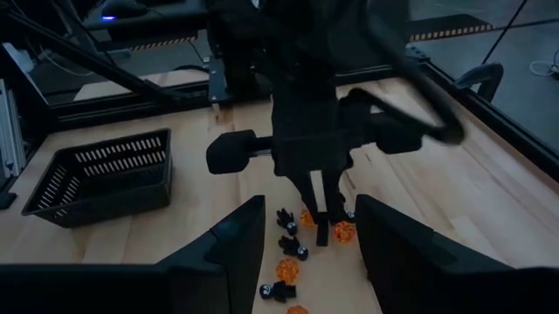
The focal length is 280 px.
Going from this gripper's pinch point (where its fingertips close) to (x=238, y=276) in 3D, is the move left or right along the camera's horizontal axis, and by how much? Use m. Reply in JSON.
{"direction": "left", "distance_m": 0.021}

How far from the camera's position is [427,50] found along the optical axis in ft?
8.399

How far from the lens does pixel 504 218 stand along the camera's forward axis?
0.320 m

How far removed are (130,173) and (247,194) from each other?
18.3cm

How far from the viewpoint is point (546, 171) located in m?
0.364

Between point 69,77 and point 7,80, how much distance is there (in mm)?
2609

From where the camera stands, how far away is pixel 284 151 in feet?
0.659

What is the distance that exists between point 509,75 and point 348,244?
2.578m

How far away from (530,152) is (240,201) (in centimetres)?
39.5

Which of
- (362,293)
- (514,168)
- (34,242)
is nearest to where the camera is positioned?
(362,293)

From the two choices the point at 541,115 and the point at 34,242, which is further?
the point at 541,115

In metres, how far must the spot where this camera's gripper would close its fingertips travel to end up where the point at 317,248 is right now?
0.217

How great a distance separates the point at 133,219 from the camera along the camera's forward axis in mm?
356

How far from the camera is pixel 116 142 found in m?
0.395

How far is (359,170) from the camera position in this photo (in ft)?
1.280

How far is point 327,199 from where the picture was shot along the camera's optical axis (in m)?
0.287

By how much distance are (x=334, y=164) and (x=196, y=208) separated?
22.3 centimetres

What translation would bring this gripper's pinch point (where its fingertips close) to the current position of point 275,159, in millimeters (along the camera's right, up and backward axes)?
(-16, 19, -102)

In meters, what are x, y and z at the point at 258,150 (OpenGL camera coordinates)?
(-0.021, 0.008, -0.260)

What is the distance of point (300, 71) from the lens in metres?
0.181

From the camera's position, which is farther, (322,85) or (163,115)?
(163,115)

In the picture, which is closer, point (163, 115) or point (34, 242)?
point (34, 242)

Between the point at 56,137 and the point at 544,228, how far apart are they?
2.360 ft

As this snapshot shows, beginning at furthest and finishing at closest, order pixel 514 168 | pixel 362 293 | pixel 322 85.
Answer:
pixel 514 168, pixel 362 293, pixel 322 85

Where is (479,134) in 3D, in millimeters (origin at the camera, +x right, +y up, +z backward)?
(297, 37, -428)

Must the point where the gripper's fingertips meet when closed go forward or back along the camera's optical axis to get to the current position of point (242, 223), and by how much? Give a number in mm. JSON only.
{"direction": "back", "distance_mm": 30}

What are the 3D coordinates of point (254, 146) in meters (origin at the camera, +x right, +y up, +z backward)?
(-0.025, 0.012, -0.257)
